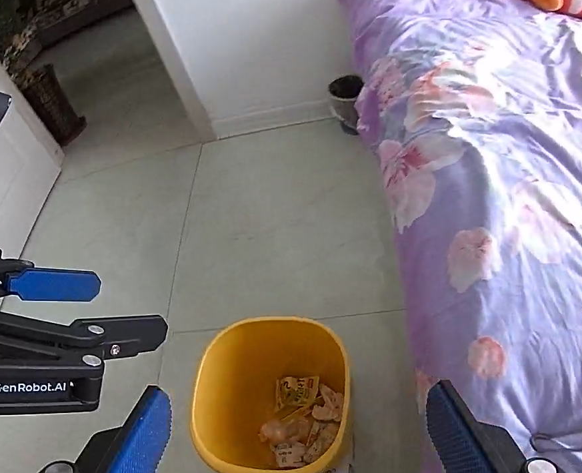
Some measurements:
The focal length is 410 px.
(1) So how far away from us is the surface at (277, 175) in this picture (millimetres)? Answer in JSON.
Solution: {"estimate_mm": 1309}
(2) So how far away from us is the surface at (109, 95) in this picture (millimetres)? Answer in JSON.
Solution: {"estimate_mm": 2119}
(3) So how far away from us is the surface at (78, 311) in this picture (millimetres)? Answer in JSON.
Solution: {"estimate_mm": 1153}
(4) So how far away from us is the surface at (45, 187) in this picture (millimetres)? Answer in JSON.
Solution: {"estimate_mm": 1594}
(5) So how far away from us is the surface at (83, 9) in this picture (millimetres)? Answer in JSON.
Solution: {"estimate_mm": 3425}
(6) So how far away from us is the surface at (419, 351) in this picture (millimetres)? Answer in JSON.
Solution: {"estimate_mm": 455}
